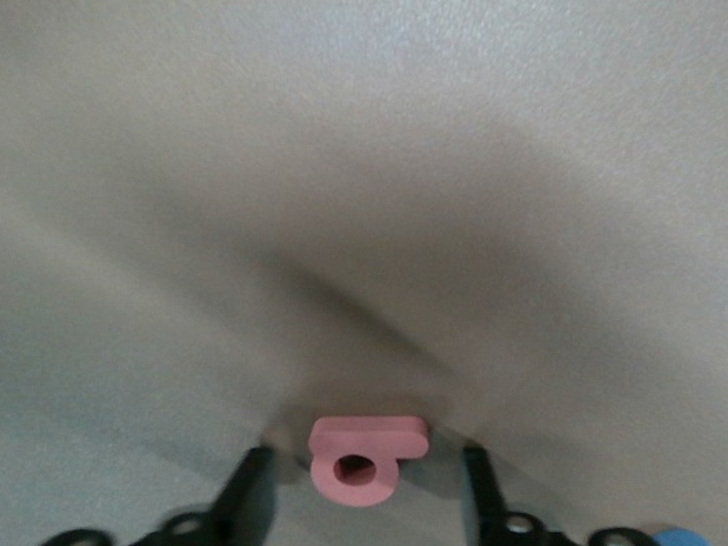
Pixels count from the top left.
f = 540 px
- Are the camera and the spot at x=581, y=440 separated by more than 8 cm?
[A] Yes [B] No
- A
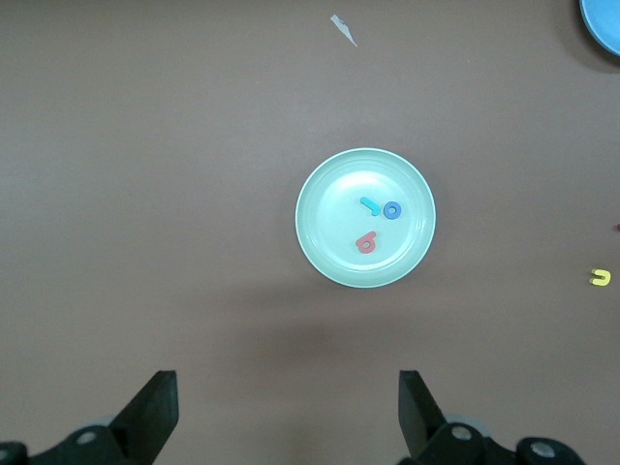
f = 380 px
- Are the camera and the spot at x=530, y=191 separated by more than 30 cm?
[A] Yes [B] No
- A
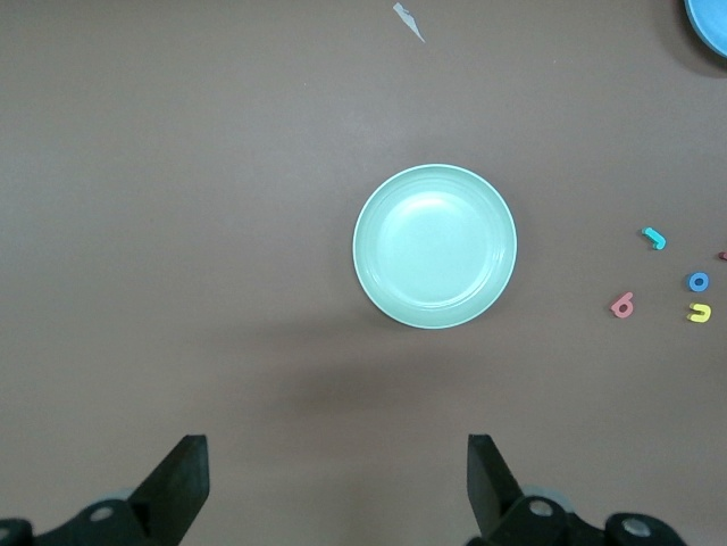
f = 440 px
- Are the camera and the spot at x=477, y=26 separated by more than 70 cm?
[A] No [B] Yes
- A
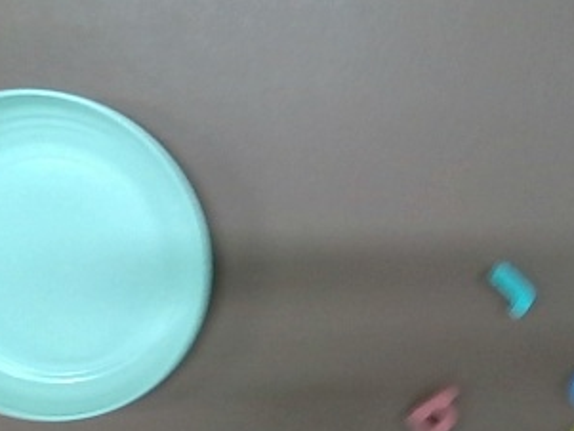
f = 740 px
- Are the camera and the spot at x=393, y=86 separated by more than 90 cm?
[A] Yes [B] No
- B
